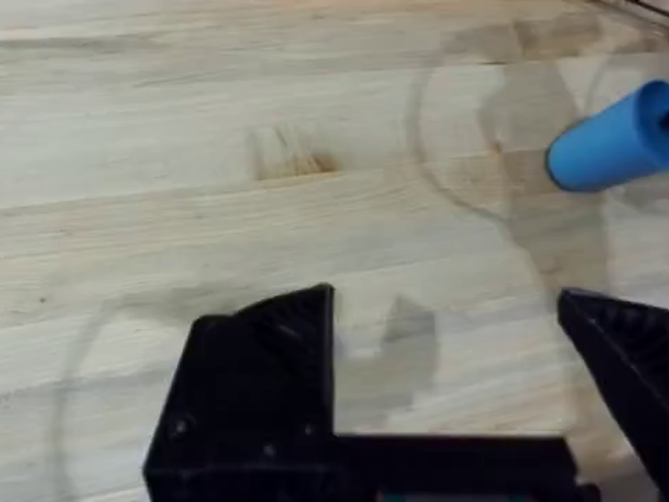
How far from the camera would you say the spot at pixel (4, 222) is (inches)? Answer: That's 15.7 in.
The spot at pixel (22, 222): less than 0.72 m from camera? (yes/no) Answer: yes
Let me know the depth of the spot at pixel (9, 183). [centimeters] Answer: 40.3 cm from the camera.
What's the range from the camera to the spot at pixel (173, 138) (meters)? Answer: The spot at pixel (173, 138) sits about 0.434 m away.
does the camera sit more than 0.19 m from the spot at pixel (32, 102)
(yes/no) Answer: yes
